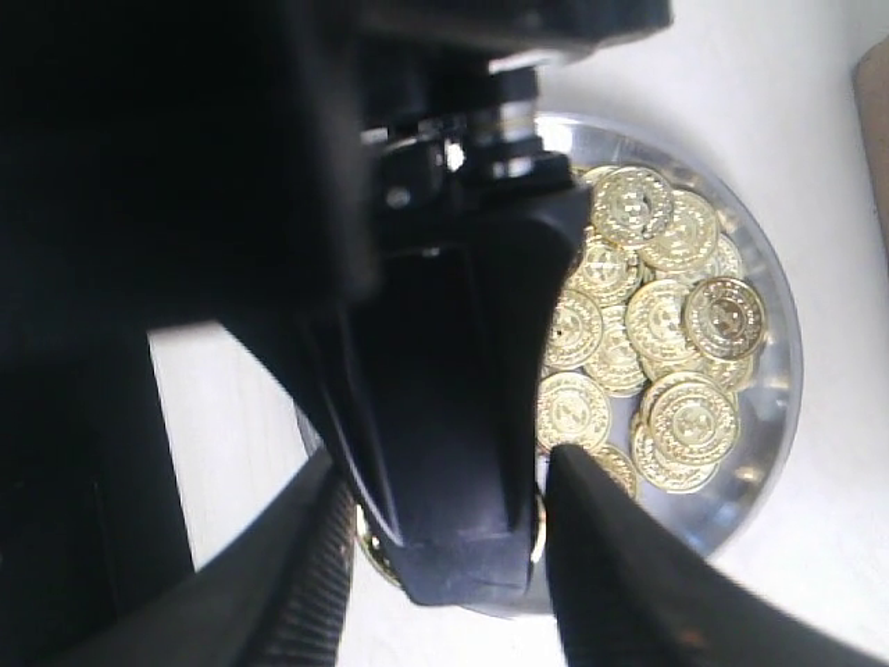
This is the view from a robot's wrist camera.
width across the gold coin at 724,318: 3 cm
the gold coin at 724,318 camera distance: 27 cm
